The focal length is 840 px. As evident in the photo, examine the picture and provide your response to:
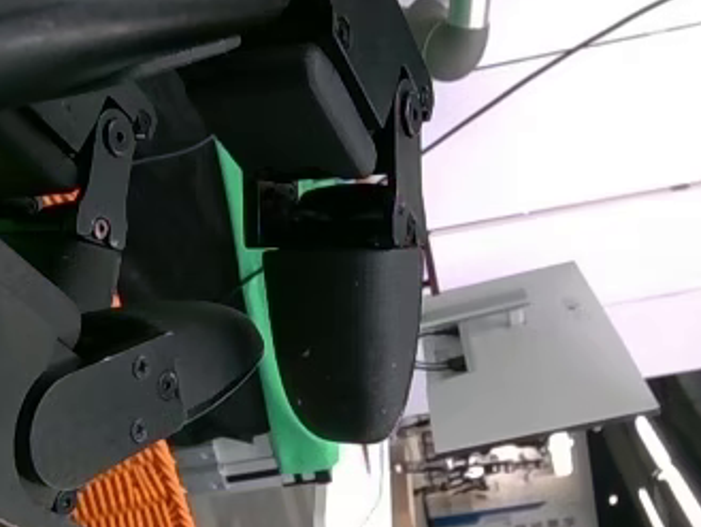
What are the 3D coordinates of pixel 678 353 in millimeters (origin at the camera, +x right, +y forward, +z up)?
(998, 2595, -272)

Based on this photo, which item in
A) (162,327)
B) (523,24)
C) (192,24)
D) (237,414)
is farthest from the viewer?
(523,24)

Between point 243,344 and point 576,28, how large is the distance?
6.861 feet

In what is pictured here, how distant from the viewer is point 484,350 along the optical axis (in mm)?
1544

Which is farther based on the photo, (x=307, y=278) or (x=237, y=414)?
(x=237, y=414)

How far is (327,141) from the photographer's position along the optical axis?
0.123m

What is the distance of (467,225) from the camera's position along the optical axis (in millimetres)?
2191

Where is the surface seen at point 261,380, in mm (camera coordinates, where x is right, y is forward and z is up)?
(-104, 966, -135)

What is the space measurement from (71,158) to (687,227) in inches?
90.40

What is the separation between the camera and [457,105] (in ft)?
7.028

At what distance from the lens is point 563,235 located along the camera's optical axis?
2.213 metres

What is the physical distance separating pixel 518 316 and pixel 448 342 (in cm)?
14.1

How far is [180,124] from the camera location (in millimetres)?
843

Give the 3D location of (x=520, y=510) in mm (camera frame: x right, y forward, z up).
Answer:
(1088, 5458, -1585)

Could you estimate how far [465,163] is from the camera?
214.5 cm

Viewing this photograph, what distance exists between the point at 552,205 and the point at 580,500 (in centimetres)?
378.8

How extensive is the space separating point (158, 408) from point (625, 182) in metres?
2.170

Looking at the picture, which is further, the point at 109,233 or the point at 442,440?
the point at 442,440

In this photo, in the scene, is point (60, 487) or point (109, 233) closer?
point (60, 487)

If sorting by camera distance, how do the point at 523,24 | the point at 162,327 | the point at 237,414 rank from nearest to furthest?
1. the point at 162,327
2. the point at 237,414
3. the point at 523,24

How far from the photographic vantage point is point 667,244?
2.270m

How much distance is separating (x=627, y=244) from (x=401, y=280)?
2247 mm

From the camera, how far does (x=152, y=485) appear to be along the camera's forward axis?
0.480 meters
